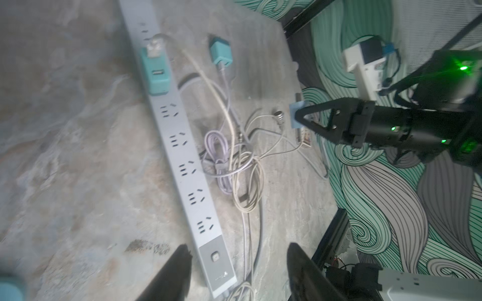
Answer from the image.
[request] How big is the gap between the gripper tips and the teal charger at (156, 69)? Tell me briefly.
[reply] Approximately 207 mm.
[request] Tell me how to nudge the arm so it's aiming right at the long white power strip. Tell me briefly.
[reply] About 158 mm left and 158 mm up.
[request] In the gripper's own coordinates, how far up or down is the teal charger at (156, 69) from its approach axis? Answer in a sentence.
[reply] Shift 81 mm up.
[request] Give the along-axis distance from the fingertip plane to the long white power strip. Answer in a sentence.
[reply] It's 274 mm.
